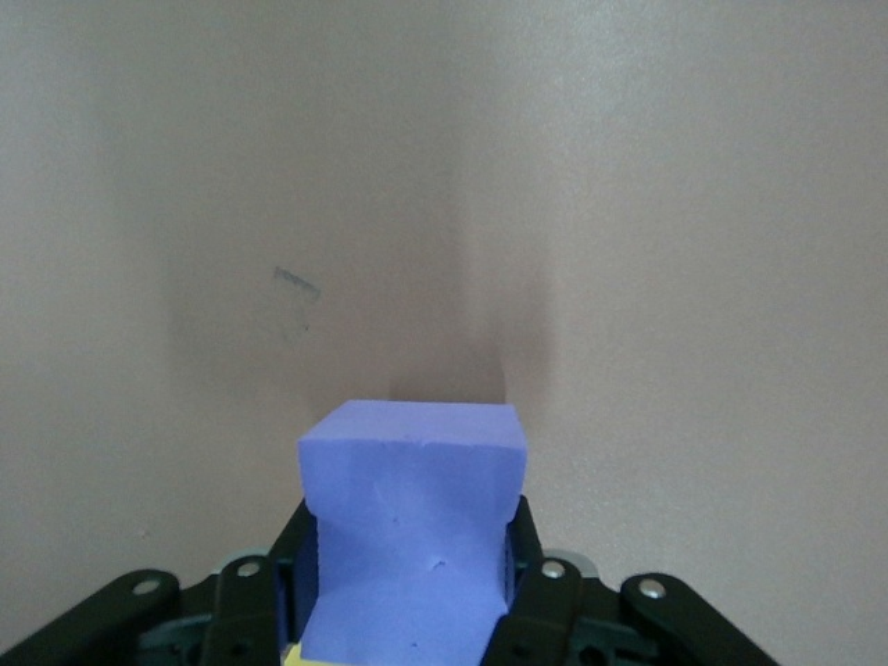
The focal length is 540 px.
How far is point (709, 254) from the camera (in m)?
0.194
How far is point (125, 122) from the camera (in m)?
0.206
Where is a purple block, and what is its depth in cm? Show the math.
Location: (411, 484)
Edges: (318, 533), (504, 533)
Span in the image = 504 - 318 = 186 px
True span ≈ 4.7 cm
Distance from the camera = focal length * true span / span in the image = 540 * 4.7 / 186 = 13.6 cm
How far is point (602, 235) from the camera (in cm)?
19.6
